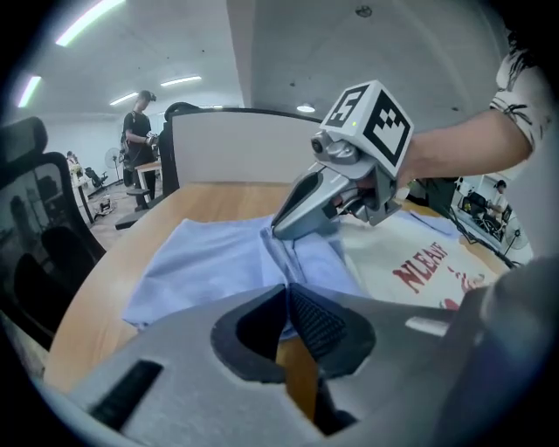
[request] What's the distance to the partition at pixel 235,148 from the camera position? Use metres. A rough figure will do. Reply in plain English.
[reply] The camera sees the partition at pixel 235,148 at a depth of 0.39 metres.
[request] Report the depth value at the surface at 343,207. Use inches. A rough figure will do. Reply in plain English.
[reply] The depth of the surface at 343,207 is 6 inches.
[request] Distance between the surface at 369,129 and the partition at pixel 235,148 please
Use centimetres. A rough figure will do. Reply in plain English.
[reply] In the real scene, the surface at 369,129 and the partition at pixel 235,148 are separated by 42 centimetres, point to point.
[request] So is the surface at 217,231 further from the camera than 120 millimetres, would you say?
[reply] Yes
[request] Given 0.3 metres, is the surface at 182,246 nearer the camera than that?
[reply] Yes
